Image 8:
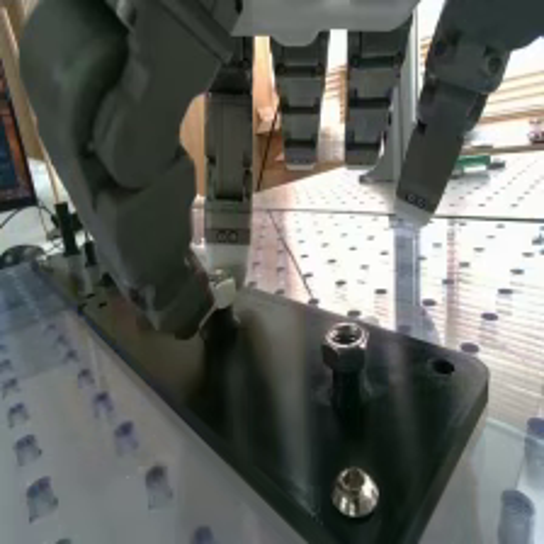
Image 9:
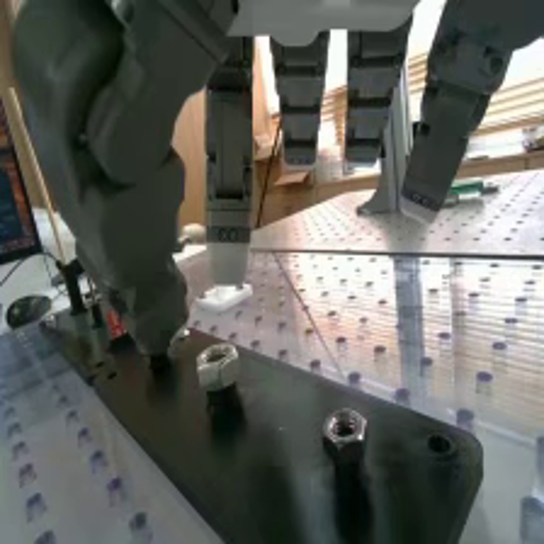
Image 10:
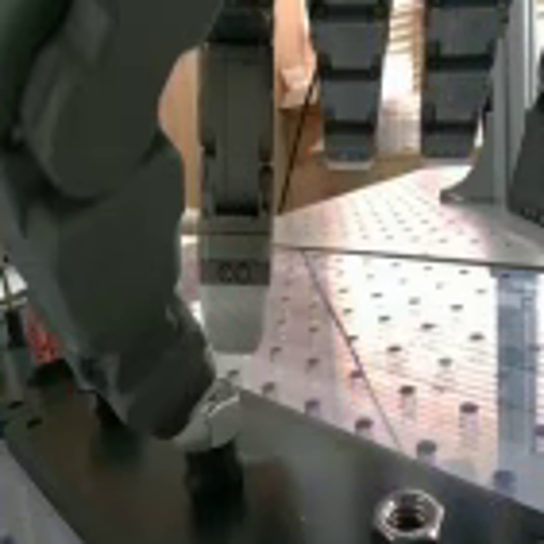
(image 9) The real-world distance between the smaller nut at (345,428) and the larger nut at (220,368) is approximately 6.0 centimeters.
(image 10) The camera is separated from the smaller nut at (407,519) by 9.6 centimeters.
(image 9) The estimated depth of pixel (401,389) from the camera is 14.3 centimeters.
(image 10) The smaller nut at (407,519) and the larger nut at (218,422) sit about 5.9 centimeters from each other.
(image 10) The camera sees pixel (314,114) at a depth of 331.7 centimeters.
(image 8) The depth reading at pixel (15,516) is 8.7 centimeters.
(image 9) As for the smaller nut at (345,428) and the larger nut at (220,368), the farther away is the larger nut.
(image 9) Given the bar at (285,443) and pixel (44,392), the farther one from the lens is pixel (44,392).
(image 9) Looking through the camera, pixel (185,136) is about 284.5 centimeters away.
